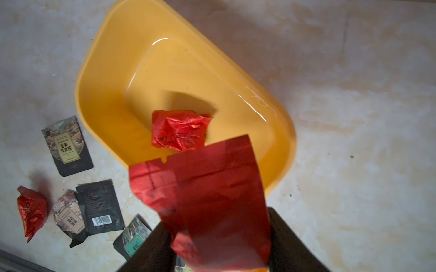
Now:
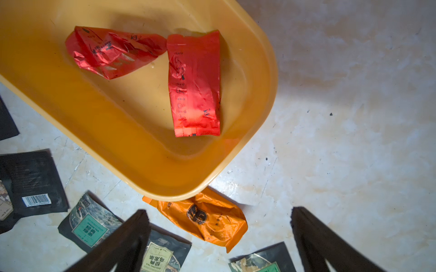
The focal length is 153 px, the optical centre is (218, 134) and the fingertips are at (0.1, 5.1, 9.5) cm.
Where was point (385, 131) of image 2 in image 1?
[411, 173]
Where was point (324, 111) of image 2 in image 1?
[345, 153]
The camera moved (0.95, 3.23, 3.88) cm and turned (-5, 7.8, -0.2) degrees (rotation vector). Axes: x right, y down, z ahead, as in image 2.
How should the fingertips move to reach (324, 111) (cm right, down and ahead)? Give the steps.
Same point in image 1: (345, 153)
Lens distortion: small, but non-square pixels can throw off triangulation
Depth ≈ 18.5 cm
Right of the camera = (x - centre x) · depth / focal length = (324 - 218) · 18.5 / 153 = 12.8 cm
Down from the camera = (y - centre y) · depth / focal length = (111 - 134) · 18.5 / 153 = -2.8 cm
Offset = (right, down, depth) - fingertips = (12.8, -2.8, 18.5) - (0.1, 5.1, 9.5) = (12.7, -7.9, 9.0) cm
Would the fingertips close on that exact spot? no
